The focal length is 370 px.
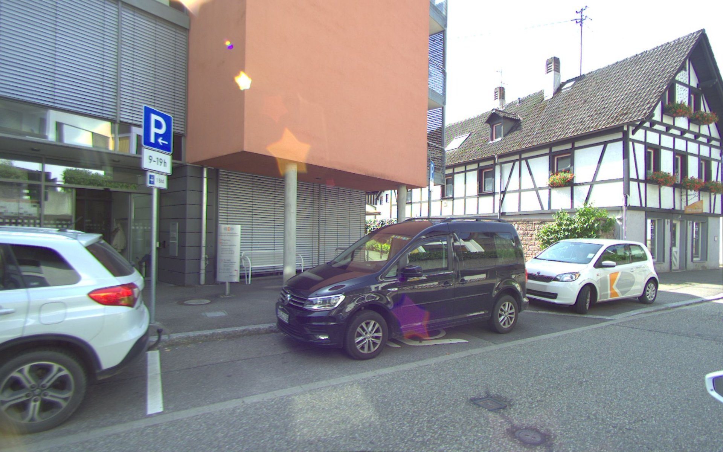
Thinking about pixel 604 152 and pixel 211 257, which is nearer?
pixel 211 257

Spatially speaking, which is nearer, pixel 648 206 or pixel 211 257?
pixel 211 257

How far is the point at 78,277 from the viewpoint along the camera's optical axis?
10.5 feet

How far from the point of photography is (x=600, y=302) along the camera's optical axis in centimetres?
853

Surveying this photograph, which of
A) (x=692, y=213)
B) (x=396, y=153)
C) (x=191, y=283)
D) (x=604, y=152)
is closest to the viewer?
(x=191, y=283)

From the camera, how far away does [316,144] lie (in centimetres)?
922

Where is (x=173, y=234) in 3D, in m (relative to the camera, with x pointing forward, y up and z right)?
(9.48, -0.14, -4.89)

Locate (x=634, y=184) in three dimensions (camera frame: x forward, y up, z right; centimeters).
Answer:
(1380, 159, 1007)

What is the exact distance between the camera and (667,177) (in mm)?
13891

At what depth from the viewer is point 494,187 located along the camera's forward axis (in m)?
18.7

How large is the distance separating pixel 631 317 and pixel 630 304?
4.61 ft

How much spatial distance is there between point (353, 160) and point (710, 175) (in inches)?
678

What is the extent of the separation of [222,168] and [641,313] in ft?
33.9

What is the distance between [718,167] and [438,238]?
909 inches

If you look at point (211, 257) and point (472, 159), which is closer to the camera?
point (211, 257)

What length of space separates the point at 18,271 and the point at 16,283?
8.5 inches

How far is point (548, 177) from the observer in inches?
623

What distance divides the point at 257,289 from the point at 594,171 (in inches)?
520

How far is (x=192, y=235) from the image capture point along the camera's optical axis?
30.8 feet

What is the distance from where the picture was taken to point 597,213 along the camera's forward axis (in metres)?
13.8

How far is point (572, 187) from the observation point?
15.1 meters

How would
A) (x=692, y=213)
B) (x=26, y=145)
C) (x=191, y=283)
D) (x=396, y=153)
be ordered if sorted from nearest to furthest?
1. (x=26, y=145)
2. (x=191, y=283)
3. (x=396, y=153)
4. (x=692, y=213)

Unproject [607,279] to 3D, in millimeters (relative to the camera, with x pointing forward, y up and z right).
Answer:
(8000, -1052, 5249)
